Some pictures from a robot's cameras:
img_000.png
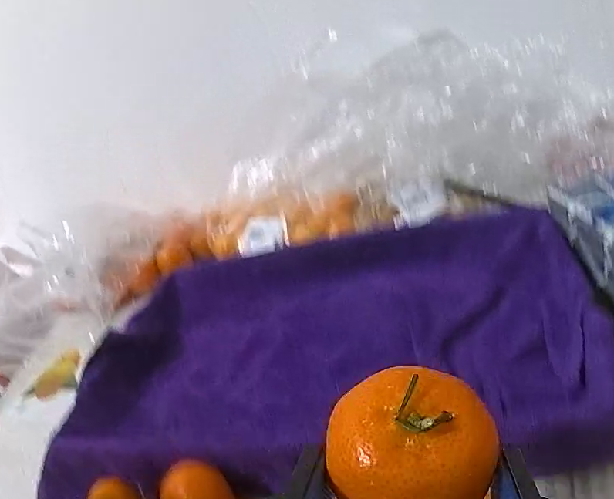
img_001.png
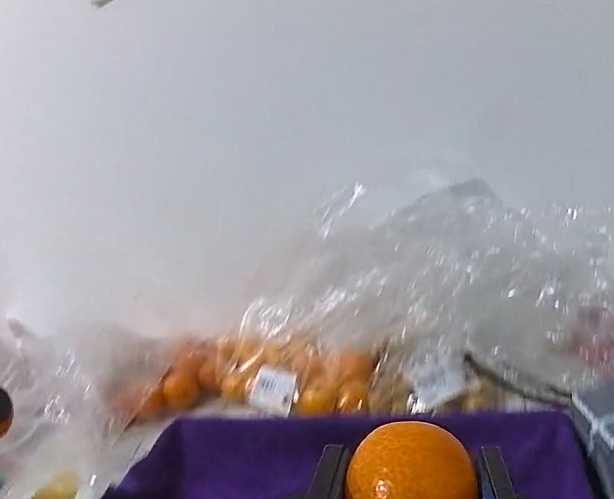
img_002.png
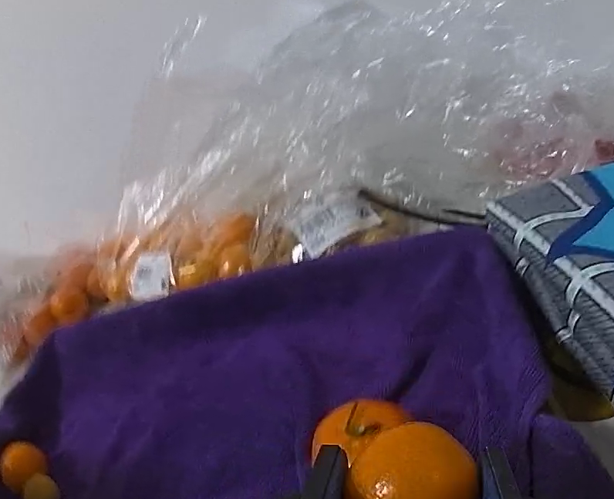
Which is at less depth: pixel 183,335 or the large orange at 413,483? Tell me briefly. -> It looks like the large orange at 413,483 is nearer.
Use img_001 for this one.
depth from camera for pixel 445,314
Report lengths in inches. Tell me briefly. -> Close to 16.1 in.
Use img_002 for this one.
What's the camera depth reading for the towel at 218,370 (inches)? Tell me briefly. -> 10.7 in from the camera.
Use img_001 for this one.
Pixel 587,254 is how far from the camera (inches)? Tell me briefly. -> Roughly 14.6 in from the viewpoint.
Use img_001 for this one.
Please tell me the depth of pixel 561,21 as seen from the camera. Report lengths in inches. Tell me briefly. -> About 14.3 in from the camera.
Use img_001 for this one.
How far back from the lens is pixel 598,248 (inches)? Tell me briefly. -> That's 14.4 in.
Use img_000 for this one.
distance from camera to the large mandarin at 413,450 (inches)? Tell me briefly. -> Depth: 3.6 in.
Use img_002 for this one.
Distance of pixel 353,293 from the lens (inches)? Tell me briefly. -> Roughly 10.3 in from the viewpoint.
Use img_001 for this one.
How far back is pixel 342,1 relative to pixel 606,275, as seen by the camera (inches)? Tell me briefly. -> That's about 2.4 in.
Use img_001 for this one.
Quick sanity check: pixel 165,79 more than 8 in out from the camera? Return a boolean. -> True
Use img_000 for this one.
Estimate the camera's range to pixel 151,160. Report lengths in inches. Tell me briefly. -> 23.2 in from the camera.
